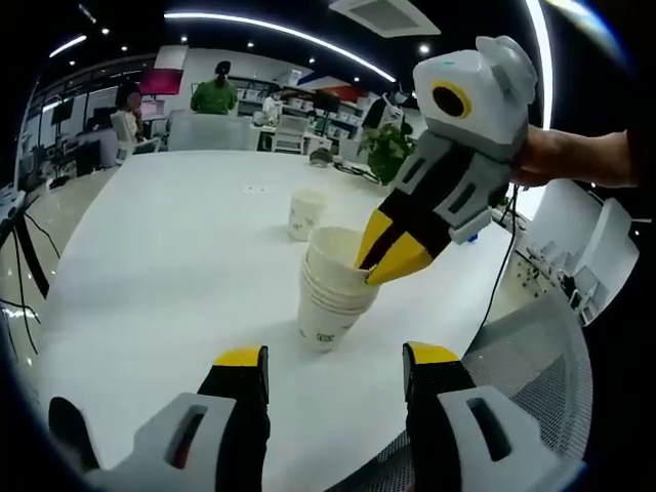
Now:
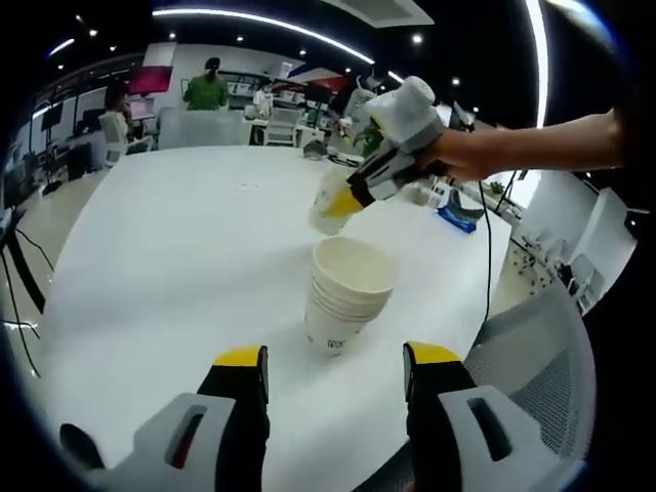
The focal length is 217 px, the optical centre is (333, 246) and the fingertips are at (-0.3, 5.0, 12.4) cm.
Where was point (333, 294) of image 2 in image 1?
[324, 284]
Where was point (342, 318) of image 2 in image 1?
[332, 310]
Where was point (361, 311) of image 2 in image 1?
[352, 302]
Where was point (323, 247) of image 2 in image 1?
[315, 237]
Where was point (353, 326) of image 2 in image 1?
[343, 319]
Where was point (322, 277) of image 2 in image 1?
[314, 268]
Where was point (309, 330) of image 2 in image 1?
[300, 324]
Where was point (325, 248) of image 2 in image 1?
[317, 238]
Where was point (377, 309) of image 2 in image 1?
[367, 300]
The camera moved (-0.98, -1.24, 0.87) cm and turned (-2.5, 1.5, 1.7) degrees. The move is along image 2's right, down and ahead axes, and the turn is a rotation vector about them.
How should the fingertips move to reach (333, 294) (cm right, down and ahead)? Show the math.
Match in image 1: (324, 284)
Lens distortion: small
Without the rotation = (324, 284) rotated by (2.5, -1.5, -1.7) degrees = (319, 275)
Shift in y = 275 - 294 = -19 px
Pixels from centre = 275 - 246 = 29 px
Depth = (focal length * move down - pixels from centre * move ahead) / shift = (217 * (-1.24) - 29 * 0.87) / (-19) = (-269.08 - 25.23) / (-19) = -294.31 / (-19) = 15.5 cm
Right of the camera = (x - centre x) * depth / focal length = (333 - 333) * 15.5 / 217 = 0.0 cm
Down from the camera = (y - centre y) * depth / focal length = (294 - 246) * 15.5 / 217 = 3.4 cm
From the fingertips = (right, down, depth) - fingertips = (0.0, 3.4, 15.5) - (-0.3, 5.0, 12.4) = (0.3, -1.6, 3.1) cm
If I closed now, would that point be between the fingertips? no
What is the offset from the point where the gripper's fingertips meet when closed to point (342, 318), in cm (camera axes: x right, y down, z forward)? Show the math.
Match in image 1: (332, 310)
Lens distortion: small
Without the rotation = (332, 310) rotated by (2.5, -1.5, -1.7) degrees = (328, 300)
Shift in y = 300 - 318 = -18 px
Pixels from centre = 300 - 246 = 54 px
Depth = (focal length * move down - pixels from centre * move ahead) / shift = (217 * (-1.24) - 54 * 0.87) / (-18) = (-269.08 - 46.98) / (-18) = -316.06 / (-18) = 17.6 cm
Right of the camera ~ 0.8 cm
Down from the camera ~ 6.1 cm
From the fingertips = (right, down, depth) - fingertips = (0.8, 6.1, 17.6) - (-0.3, 5.0, 12.4) = (1.1, 1.1, 5.2) cm
If I closed now, would that point be between the fingertips? no
